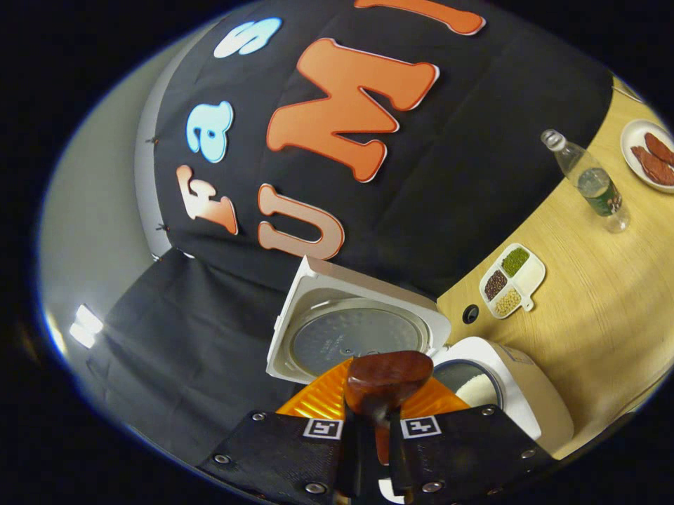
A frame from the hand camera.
<question>Which would the camera see as farther away: the spot at 416,146 or the spot at 284,316? Format: JSON</question>
<answer>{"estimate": "spot at 416,146"}</answer>
<question>Estimate the distance that separates the spot at 295,263 and the spot at 220,217. (in cm) Format: JSON</question>
<answer>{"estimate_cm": 33}</answer>
<question>Need to know the nearer one: the spot at 295,263 or the spot at 309,164. Format: JSON</question>
<answer>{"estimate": "spot at 309,164"}</answer>
<question>So which is further, the spot at 316,268 or the spot at 243,247? Format: JSON</question>
<answer>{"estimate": "spot at 243,247"}</answer>
<question>depth of the spot at 220,217
(in cm) Format: JSON</question>
<answer>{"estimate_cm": 70}</answer>
